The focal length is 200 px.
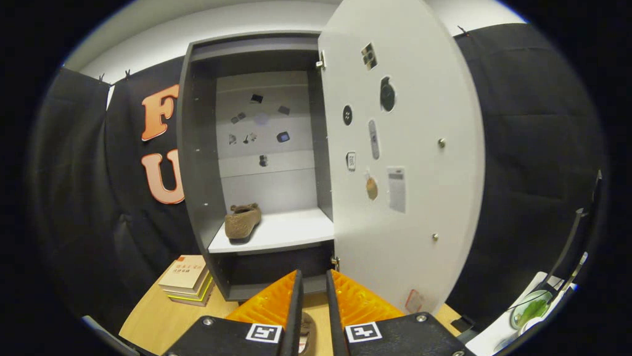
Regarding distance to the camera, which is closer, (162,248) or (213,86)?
(213,86)

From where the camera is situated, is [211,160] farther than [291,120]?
No

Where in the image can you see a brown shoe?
(307,338)

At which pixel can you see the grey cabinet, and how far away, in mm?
[197, 161], 447 mm

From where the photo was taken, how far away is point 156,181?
0.694 meters

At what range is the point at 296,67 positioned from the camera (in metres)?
0.624

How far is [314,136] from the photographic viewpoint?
2.280 feet

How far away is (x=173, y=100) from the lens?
65.7 centimetres

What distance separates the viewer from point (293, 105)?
70.7cm

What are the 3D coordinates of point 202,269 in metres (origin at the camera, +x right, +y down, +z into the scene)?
(-0.405, 0.365, 0.565)

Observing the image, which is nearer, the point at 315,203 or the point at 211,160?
the point at 211,160

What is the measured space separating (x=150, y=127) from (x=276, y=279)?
890 mm

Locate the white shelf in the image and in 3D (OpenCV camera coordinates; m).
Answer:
(287, 233), at (-0.076, 0.166, 0.505)

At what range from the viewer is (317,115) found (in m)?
0.643

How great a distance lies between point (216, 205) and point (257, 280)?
11.72 inches

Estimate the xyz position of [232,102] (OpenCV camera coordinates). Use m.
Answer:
(-0.304, -0.319, 0.648)

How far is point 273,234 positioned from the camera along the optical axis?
50.1 cm

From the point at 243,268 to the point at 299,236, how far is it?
29.9cm

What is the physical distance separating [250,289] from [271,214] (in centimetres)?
29.9

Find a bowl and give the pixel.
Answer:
(530, 310)

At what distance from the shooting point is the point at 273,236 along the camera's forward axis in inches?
19.21

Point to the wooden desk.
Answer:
(154, 328)
